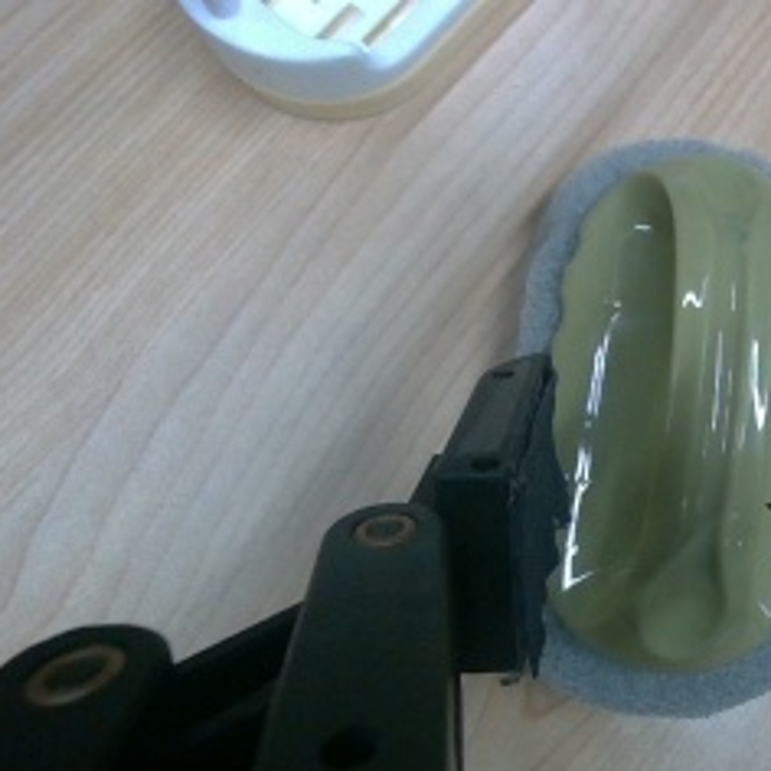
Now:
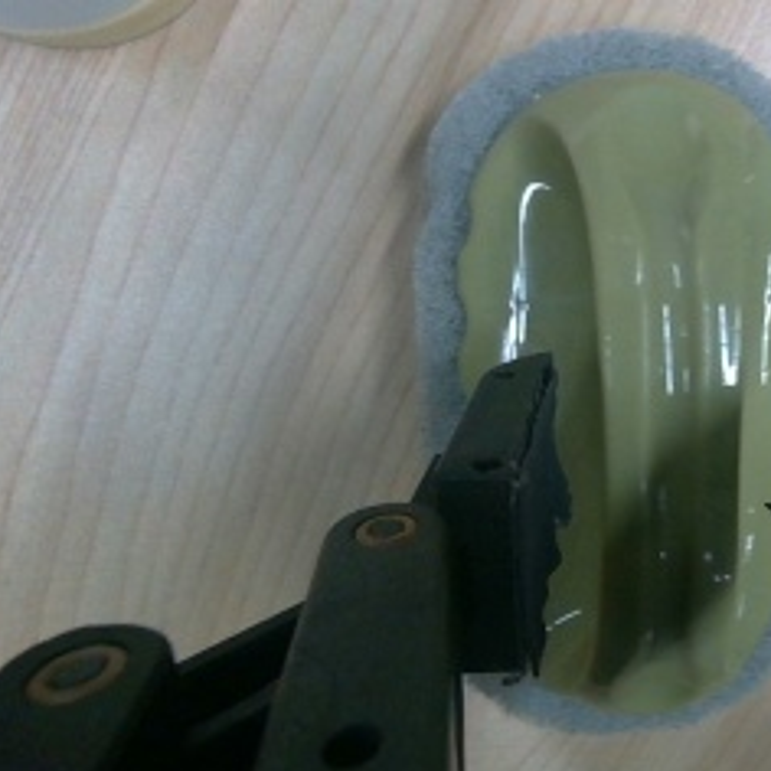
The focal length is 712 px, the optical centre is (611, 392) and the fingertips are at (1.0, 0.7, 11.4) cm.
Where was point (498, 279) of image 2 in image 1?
[594, 285]
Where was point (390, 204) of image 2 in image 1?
[510, 250]
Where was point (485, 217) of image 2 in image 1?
[590, 241]
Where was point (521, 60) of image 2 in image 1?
[628, 150]
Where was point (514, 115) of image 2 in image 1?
[621, 178]
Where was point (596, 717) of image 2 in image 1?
[617, 688]
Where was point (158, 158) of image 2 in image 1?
[350, 194]
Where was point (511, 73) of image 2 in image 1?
[619, 157]
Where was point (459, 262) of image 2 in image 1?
[564, 274]
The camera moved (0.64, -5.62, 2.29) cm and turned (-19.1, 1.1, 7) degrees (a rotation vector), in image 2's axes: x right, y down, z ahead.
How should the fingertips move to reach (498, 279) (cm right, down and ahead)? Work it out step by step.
Match in image 1: (594, 285)
Lens distortion: small
Corrected for the turn = (594, 285) rotated by (19.1, -1.1, -7) degrees = (547, 24)
Parallax in y = 24 - 279 = -255 px
Pixels from centre = 24 - 392 = -368 px
Depth = (focal length · move down - pixels from centre · move ahead) / parallax = (712 · (-5.62) - (-368) · 2.29) / (-255) = (-4001.44 - (-842.72)) / (-255) = -3158.72 / (-255) = 12.4 cm
Right of the camera = (x - centre x) · depth / focal length = (498 - 611) · 12.4 / 712 = -2.0 cm
Down from the camera = (y - centre y) · depth / focal length = (279 - 392) · 12.4 / 712 = -2.0 cm
From the fingertips = (right, down, depth) - fingertips = (-2.0, -2.0, 12.4) - (1.0, 0.7, 11.4) = (-3.0, -2.7, 1.0) cm
Is that point where the fingertips would close? no
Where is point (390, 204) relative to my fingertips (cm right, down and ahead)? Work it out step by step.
Match in image 1: (510, 250)
Lens distortion: small
Corrected for the turn = (510, 250) rotated by (19.1, -1.1, -7) degrees = (447, -8)
Parallax in y = -8 - 204 = -212 px
Pixels from centre = -8 - 392 = -400 px
Depth = (focal length · move down - pixels from centre · move ahead) / parallax = (712 · (-5.62) - (-400) · 2.29) / (-212) = (-4001.44 - (-916)) / (-212) = -3085.44 / (-212) = 14.6 cm
Right of the camera = (x - centre x) · depth / focal length = (390 - 611) · 14.6 / 712 = -4.5 cm
Down from the camera = (y - centre y) · depth / focal length = (204 - 392) · 14.6 / 712 = -3.9 cm
From the fingertips = (right, down, depth) - fingertips = (-4.5, -3.9, 14.6) - (1.0, 0.7, 11.4) = (-5.5, -4.6, 3.2) cm
Is that point where the fingertips would close? no
